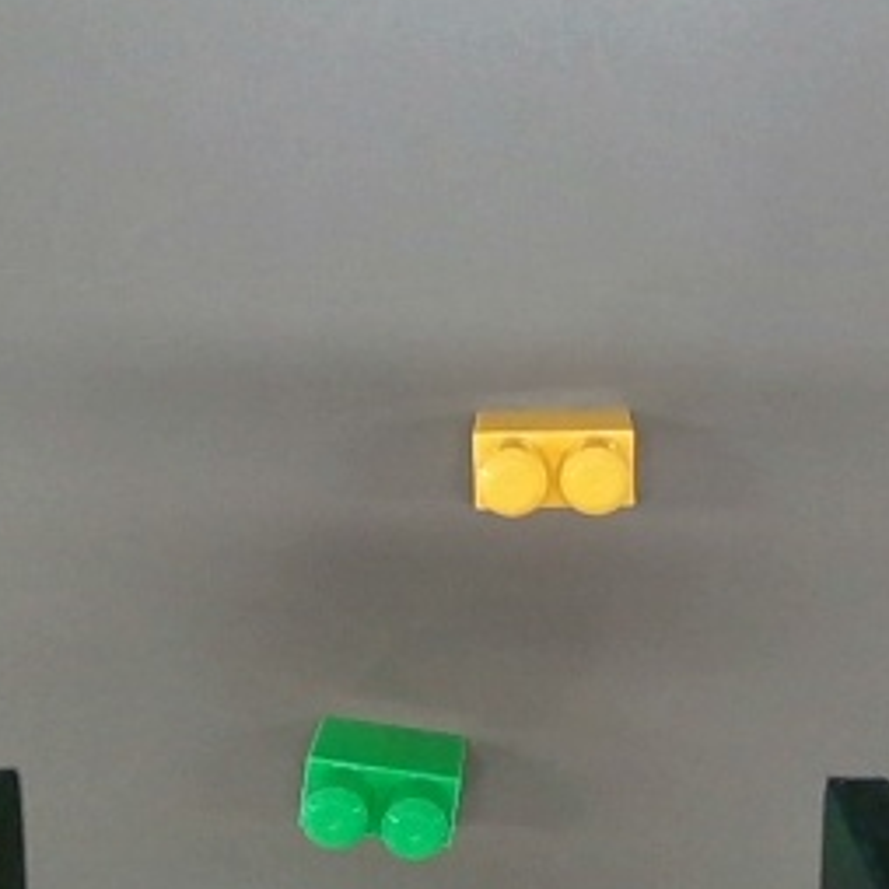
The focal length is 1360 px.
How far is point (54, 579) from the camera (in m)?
0.566
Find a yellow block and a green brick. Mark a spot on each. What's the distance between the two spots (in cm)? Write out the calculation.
Yellow block: at (558, 463), depth ~ 52.5 cm
Green brick: at (390, 785), depth ~ 53.2 cm
Gap in the image plane ~ 14.4 cm
Depth gap = 53.2 - 52.5 = 0.7 cm
Distance = sqrt(gap in the image plane**2 + depth gap**2) = sqrt(14.4**2 + 0.7**2) = 14.4 cm
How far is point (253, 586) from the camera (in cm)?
56.6
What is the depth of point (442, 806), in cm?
53.0
